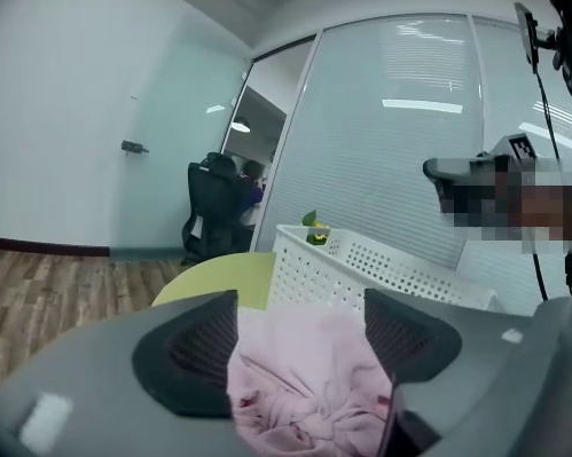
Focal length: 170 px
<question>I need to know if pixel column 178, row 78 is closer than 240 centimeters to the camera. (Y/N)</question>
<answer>Y</answer>
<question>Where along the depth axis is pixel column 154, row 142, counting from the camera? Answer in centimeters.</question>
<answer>I'd estimate 128.8 centimeters.</answer>
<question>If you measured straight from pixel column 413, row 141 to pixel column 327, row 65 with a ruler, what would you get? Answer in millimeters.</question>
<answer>They're about 869 millimeters apart.</answer>
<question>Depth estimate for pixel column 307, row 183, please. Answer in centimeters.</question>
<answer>101.5 centimeters, roughly.</answer>
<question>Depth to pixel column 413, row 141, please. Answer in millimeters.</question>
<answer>Looks like 636 millimeters.</answer>
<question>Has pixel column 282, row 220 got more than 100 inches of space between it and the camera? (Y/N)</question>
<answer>N</answer>
